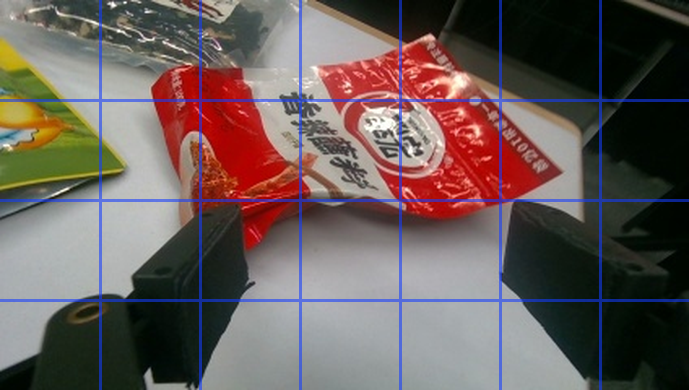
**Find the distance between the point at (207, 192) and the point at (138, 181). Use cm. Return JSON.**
{"result_cm": 5.5}

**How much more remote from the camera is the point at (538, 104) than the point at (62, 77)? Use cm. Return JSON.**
{"result_cm": 140.2}

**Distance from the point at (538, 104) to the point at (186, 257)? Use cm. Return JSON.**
{"result_cm": 186.9}

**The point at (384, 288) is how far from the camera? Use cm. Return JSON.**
{"result_cm": 18.0}

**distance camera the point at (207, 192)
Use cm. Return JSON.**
{"result_cm": 15.7}

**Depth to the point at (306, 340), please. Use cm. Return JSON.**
{"result_cm": 14.9}

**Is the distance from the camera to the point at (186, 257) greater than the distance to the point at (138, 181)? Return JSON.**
{"result": false}

